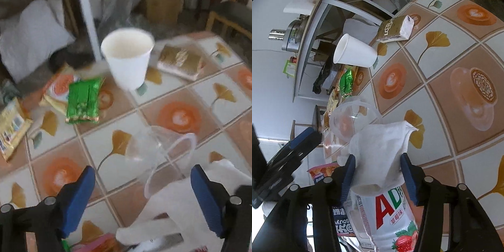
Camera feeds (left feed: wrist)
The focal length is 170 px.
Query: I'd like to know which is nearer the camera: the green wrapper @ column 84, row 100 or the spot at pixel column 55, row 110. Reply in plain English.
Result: Of the green wrapper @ column 84, row 100 and the spot at pixel column 55, row 110, the shallower in depth is the green wrapper @ column 84, row 100.
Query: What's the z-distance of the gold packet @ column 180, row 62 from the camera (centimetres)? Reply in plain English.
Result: The range from the camera to the gold packet @ column 180, row 62 is 26.0 cm.
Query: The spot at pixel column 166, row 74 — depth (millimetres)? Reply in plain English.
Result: In this image, the depth of the spot at pixel column 166, row 74 is roughly 285 mm.
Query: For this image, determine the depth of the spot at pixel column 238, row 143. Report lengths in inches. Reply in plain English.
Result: The z-distance from the camera to the spot at pixel column 238, row 143 is 8.3 in.
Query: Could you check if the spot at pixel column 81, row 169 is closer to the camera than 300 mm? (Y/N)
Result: Y
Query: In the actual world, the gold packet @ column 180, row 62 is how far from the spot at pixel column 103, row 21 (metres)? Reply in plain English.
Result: The direct distance between the gold packet @ column 180, row 62 and the spot at pixel column 103, row 21 works out to 1.062 m.
